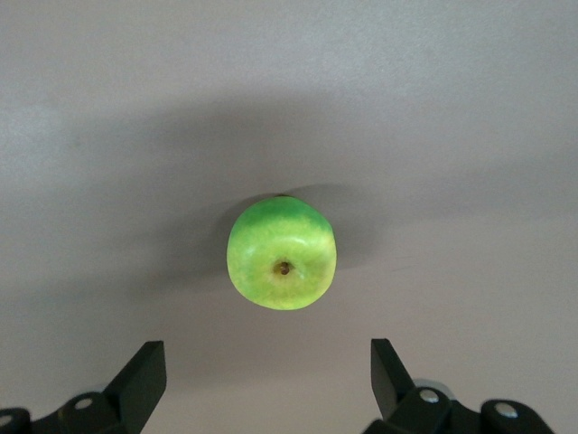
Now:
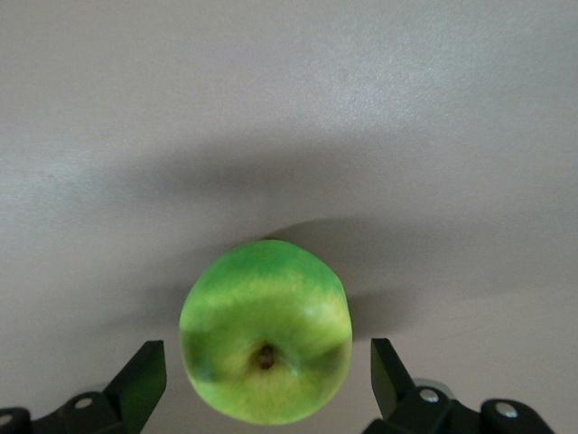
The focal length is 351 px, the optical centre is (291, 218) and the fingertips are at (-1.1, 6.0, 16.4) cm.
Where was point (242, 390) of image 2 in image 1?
[269, 286]
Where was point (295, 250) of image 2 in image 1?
[303, 204]
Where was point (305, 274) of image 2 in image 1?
[311, 218]
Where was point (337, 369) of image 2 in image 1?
[327, 277]
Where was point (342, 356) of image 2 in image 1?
[330, 270]
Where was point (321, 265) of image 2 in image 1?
[319, 214]
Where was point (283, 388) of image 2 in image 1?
[293, 286]
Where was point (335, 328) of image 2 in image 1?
[327, 251]
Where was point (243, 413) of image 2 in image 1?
[268, 301]
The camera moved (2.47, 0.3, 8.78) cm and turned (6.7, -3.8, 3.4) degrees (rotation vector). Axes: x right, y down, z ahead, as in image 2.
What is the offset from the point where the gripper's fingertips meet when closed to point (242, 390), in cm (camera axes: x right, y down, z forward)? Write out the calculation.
In image 1: (269, 286)
Lens distortion: small
With the camera's turn undone = (269, 286) rotated by (-6.7, 3.8, -3.4) degrees = (297, 330)
Disparity in y = 330 − 390 = -60 px
Pixels from centre = 330 − 218 = 112 px
Depth = (focal length × move down − pixels from centre × move ahead) ÷ disparity = (351 × 0.3 − 112 × 8.78) ÷ (-60) = (105.3 − 983.36) ÷ (-60) = -878.06 ÷ (-60) = 14.6 cm
Right of the camera = (x − centre x) × depth ÷ focal length = (242 − 291) × 14.6 ÷ 351 = -2.0 cm
Down from the camera = (y − centre y) × depth ÷ focal length = (390 − 218) × 14.6 ÷ 351 = 7.2 cm
From the fingertips = (right, down, depth) − fingertips = (-2.0, 7.2, 14.6) − (-1.1, 6.0, 16.4) = (-0.9, 1.2, -1.8) cm
Between the fingers? maybe
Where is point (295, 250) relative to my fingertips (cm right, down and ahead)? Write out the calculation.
In image 1: (303, 204)
Lens distortion: small
With the camera's turn undone = (303, 204) rotated by (-6.7, 3.8, -3.4) degrees = (327, 244)
Disparity in x = 327 − 295 = 32 px
Pixels from centre = 327 − 291 = 36 px
Depth = (focal length × move right − pixels from centre × move ahead) ÷ disparity = (351 × 2.47 − 36 × 8.78) ÷ 32 = (866.97 − 316.08) ÷ 32 = 550.89 ÷ 32 = 17.2 cm
Right of the camera = (x − centre x) × depth ÷ focal length = (295 − 291) × 17.2 ÷ 351 = 0.2 cm
Down from the camera = (y − centre y) × depth ÷ focal length = (250 − 218) × 17.2 ÷ 351 = 1.6 cm
From the fingertips = (right, down, depth) − fingertips = (0.2, 1.6, 17.2) − (-1.1, 6.0, 16.4) = (1.3, -4.4, 0.8) cm
Between the fingers? no
